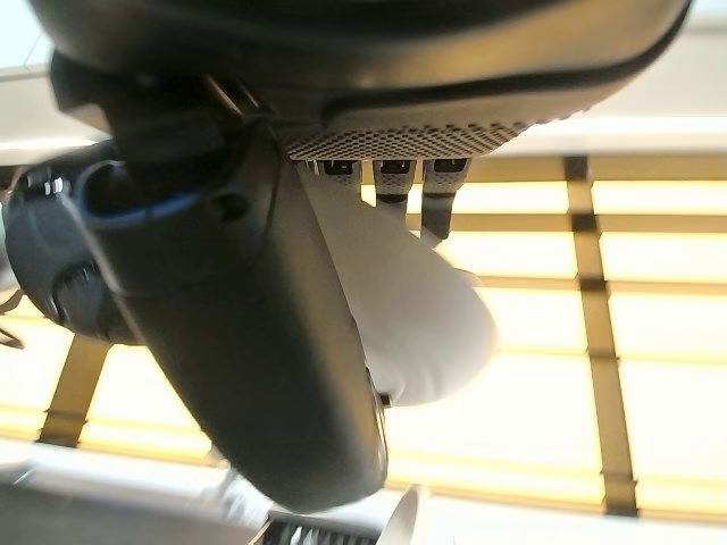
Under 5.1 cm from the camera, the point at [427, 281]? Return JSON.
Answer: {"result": false}
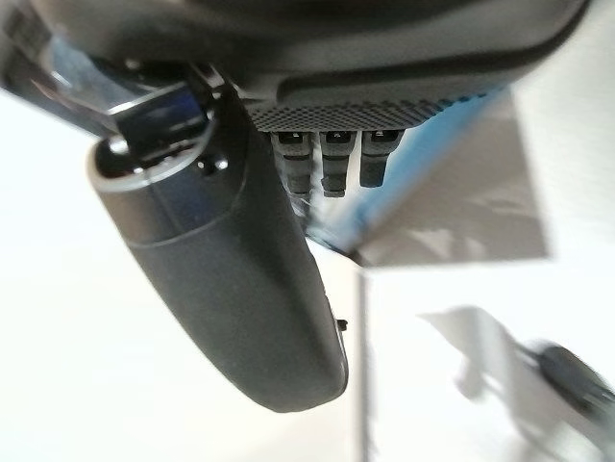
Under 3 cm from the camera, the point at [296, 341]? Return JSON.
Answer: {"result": false}
